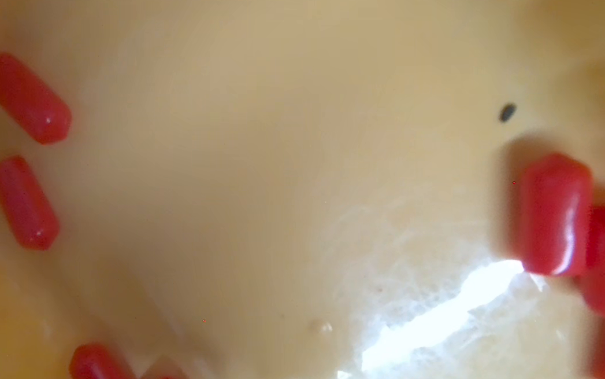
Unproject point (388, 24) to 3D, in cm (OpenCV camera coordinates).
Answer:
(1.7, -3.3, 9.6)

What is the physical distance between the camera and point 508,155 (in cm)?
10.2

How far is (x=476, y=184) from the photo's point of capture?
103 mm

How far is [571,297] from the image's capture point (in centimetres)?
10.8

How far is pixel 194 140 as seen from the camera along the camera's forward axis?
96 millimetres

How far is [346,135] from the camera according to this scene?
0.099m

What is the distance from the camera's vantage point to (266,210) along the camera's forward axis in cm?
10.0

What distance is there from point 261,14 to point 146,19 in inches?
1.08

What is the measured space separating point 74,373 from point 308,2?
0.111 meters

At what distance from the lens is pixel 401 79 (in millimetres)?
98

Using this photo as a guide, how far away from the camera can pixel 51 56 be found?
0.090 meters

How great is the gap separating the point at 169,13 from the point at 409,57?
56mm

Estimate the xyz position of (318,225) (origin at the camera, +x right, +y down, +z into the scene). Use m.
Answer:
(0.003, 0.009, 0.102)

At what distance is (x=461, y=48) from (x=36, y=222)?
10.8cm

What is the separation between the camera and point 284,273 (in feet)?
0.338

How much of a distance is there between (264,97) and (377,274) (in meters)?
0.050

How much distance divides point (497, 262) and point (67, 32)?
0.117 metres

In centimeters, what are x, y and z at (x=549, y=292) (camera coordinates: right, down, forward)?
(5.6, 2.4, 10.8)
